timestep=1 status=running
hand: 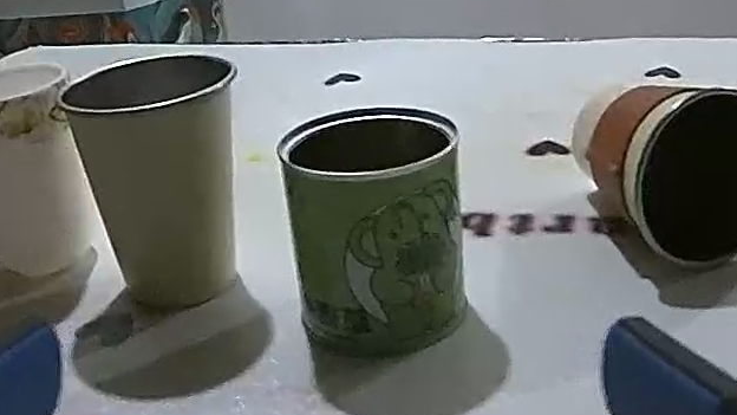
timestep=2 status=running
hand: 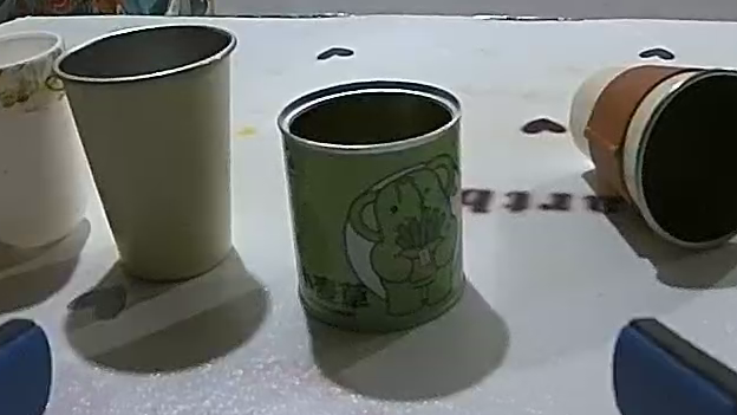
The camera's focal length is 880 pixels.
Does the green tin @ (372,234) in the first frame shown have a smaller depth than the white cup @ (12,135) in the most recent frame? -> yes
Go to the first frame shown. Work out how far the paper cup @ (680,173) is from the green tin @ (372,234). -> 0.149 m
